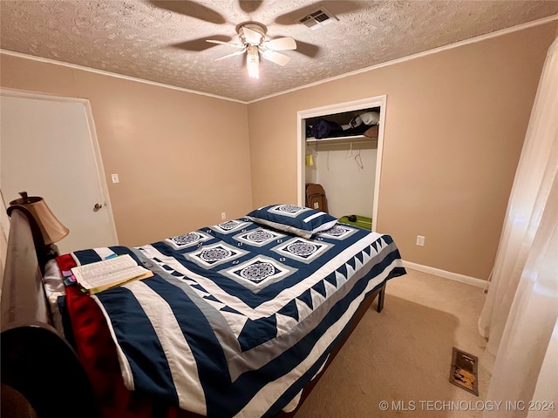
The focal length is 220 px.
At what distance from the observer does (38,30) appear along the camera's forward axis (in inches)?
65.8

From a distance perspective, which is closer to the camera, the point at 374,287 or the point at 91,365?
the point at 91,365

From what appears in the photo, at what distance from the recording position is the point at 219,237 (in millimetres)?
1940

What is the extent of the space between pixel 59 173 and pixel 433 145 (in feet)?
13.1

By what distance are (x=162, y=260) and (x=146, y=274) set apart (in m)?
0.30

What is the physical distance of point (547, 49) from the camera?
1714 mm

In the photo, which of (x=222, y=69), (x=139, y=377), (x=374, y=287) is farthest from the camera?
(x=222, y=69)

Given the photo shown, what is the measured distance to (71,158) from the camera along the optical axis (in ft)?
7.80

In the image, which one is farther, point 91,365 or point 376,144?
point 376,144

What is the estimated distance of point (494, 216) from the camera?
83.5 inches

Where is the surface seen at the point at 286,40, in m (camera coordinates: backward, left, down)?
(-1.63, -0.06, -1.26)

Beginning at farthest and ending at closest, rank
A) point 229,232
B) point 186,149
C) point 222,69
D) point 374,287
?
point 186,149
point 222,69
point 229,232
point 374,287

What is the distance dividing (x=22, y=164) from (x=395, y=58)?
3913 mm

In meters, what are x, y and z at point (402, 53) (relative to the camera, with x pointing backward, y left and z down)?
(-2.22, -1.25, -1.58)

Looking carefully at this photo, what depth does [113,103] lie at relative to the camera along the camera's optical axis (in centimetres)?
256

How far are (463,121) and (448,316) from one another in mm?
1838

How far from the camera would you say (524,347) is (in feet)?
2.99

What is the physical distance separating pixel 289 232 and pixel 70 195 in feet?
8.08

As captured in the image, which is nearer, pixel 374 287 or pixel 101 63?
pixel 374 287

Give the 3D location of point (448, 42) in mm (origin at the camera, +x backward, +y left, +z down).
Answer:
(-2025, -1569, -1545)

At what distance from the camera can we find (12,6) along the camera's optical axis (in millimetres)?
1406

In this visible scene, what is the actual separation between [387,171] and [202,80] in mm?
2583

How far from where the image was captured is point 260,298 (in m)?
1.11
